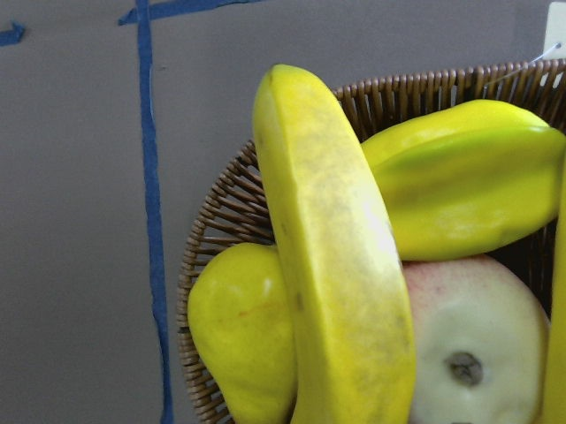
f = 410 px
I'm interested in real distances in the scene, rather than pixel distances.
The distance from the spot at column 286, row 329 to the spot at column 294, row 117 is 81 mm.
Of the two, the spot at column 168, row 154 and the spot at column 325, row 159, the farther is the spot at column 168, row 154.
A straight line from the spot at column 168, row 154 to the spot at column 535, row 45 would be 222 mm long.
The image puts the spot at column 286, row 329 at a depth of 157 mm.
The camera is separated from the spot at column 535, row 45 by 226 mm.
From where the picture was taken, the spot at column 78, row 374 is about 264 mm away.
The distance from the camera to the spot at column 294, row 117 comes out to 156 mm.
